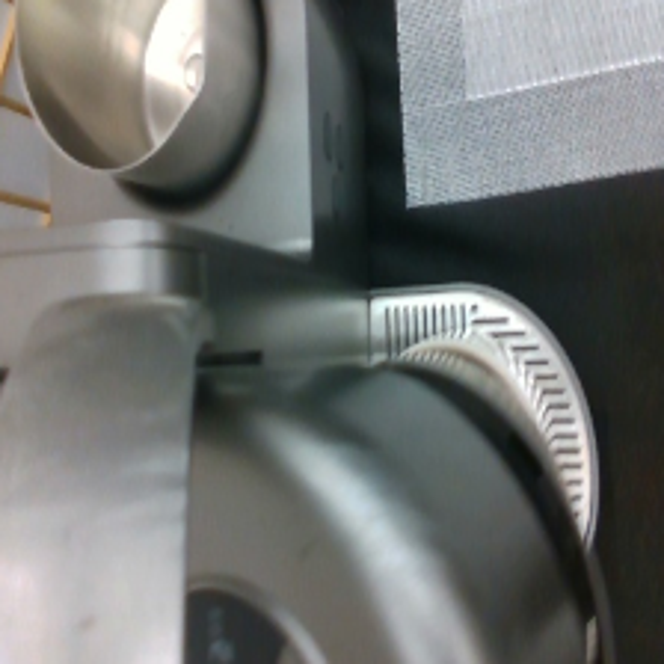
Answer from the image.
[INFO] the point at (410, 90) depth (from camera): 46.1 centimeters
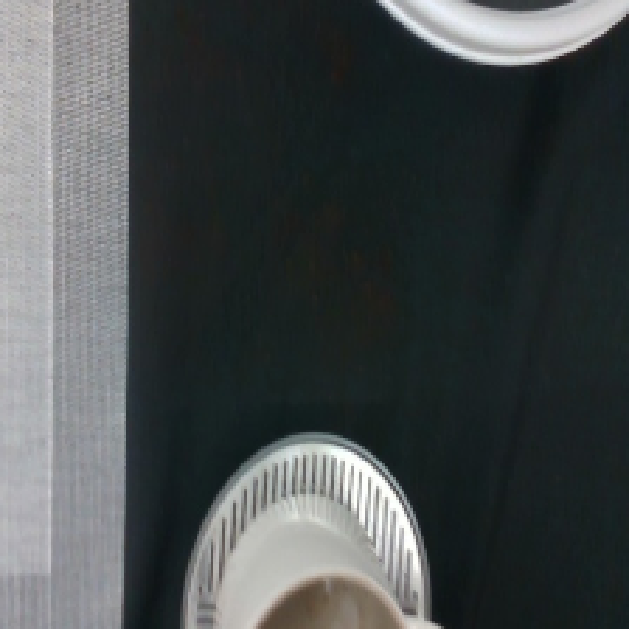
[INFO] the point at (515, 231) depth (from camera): 45.0 centimeters
